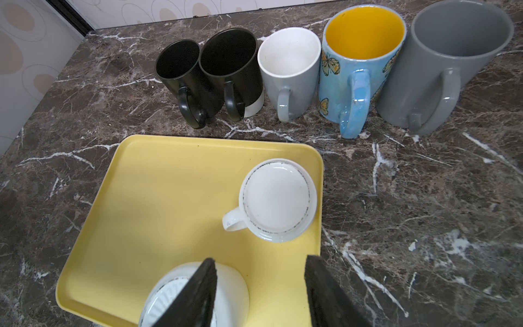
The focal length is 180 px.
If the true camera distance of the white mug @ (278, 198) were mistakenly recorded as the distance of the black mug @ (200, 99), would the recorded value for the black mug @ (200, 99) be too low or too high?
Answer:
Too low
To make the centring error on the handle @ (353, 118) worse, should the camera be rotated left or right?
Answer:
Left
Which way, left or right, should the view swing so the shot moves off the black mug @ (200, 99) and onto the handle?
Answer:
Right
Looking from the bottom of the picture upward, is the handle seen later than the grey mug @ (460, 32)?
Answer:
No
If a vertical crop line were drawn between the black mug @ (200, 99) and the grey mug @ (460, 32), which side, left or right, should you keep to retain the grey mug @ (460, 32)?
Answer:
Right
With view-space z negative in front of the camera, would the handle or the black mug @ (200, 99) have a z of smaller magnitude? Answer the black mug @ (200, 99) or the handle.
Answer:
The handle
